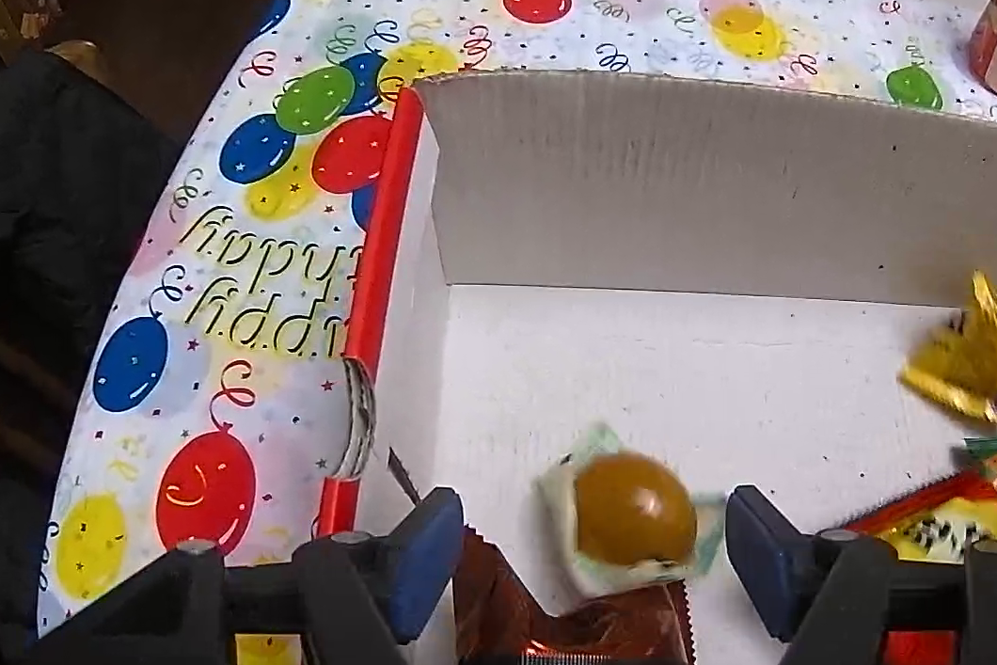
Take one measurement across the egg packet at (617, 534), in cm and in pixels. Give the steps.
True span ≈ 4.8 cm
Edge pixels: (582, 594), (659, 464)
Span in the image = √((659 - 582)² + (594 - 464)²) = 151 px
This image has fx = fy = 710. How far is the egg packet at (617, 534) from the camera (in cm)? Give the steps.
Distance = focal length × true span / span in the image = 710 × 4.8 / 151 = 22.6 cm
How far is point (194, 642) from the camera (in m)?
0.066
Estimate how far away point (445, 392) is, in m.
0.264
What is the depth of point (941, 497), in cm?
21.6
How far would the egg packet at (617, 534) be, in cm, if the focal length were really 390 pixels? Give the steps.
Distance = focal length × true span / span in the image = 390 × 4.8 / 151 = 12.4 cm
